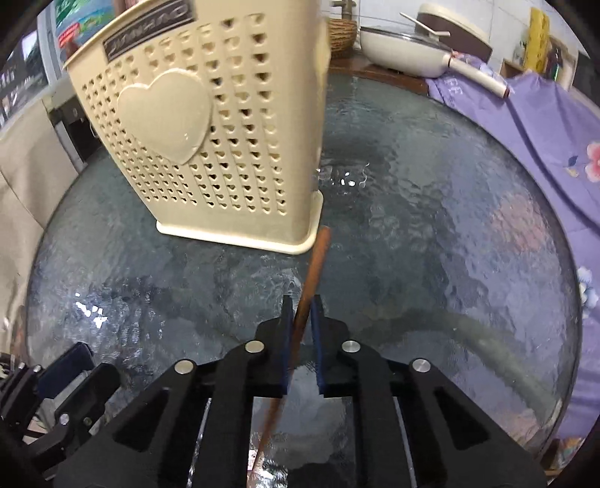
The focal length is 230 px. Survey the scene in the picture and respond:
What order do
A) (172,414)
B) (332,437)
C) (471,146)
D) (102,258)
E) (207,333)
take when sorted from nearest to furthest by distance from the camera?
(172,414) < (332,437) < (207,333) < (102,258) < (471,146)

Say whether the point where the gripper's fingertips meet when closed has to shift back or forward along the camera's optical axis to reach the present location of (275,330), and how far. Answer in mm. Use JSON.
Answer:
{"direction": "back", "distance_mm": 42}

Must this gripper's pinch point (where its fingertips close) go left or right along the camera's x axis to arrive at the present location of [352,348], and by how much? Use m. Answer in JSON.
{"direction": "right", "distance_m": 0.018}

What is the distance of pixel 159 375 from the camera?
4.17 inches

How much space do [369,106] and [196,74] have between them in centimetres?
31.8

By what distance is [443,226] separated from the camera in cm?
16.4

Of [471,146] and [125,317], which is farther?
[471,146]

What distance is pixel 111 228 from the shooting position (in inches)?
7.05

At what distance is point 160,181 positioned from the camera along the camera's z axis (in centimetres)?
12.7

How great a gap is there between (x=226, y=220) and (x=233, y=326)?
0.069m

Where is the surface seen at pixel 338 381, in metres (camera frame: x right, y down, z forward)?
(0.012, 0.045, 0.064)

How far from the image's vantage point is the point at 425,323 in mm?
122

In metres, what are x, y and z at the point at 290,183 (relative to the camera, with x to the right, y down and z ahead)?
(-0.005, -0.030, 0.115)

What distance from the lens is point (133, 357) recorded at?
0.111 metres

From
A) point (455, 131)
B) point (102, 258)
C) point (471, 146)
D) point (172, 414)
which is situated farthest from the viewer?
point (455, 131)

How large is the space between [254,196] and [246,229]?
3.5 centimetres

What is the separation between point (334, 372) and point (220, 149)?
0.348ft

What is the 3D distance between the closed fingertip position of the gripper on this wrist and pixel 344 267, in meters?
0.038

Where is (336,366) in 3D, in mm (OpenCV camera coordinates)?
(13, 43, 71)

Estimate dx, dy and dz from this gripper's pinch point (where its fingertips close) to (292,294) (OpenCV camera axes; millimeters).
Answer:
(-6, -5, 8)

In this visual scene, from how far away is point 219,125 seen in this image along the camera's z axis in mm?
88

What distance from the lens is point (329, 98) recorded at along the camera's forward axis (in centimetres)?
32.6

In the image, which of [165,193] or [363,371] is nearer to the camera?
[363,371]

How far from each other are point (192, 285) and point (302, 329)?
0.263 ft

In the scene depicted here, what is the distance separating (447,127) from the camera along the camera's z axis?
28.0 centimetres

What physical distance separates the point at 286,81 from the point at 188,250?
137 mm
